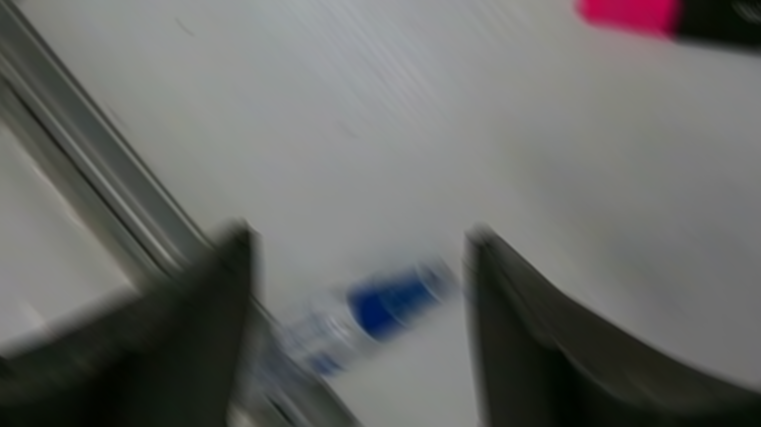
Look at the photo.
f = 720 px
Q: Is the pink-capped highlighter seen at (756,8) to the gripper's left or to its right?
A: right
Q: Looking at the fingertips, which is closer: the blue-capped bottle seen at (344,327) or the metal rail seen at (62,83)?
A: the blue-capped bottle
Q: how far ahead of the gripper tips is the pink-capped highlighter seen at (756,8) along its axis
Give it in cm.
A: approx. 10.6 cm
